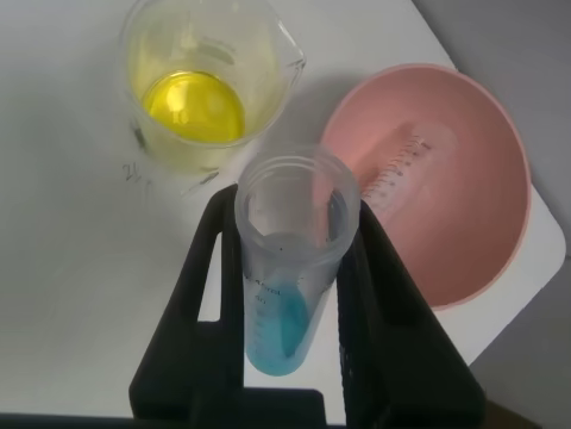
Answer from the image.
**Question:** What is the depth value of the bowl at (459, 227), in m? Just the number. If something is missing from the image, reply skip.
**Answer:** 0.294

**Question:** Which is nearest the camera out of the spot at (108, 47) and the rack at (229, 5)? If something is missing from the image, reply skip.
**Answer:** skip

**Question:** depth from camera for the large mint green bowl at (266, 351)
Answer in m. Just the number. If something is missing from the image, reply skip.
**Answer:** skip

